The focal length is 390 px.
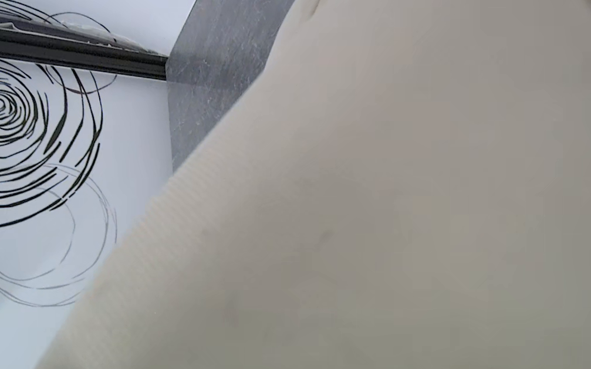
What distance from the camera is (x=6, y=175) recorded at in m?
0.556

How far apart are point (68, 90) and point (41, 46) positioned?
0.070 meters

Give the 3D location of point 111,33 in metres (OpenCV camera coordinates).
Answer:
(-0.306, -0.232, 0.647)

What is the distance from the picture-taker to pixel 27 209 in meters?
0.560

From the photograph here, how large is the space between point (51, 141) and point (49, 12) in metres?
0.182

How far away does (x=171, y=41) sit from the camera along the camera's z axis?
0.673 metres

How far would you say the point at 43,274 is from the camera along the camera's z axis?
21.68 inches

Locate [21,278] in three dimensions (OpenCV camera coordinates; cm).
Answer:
(-39.6, 12.7, 53.6)

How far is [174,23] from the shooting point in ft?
2.091

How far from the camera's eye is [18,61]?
0.600 metres

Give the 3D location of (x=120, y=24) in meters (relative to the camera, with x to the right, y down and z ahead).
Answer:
(-0.283, -0.238, 0.629)

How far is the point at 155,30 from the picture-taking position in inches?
25.62

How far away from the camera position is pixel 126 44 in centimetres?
67.4

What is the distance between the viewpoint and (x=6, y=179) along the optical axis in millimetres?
556
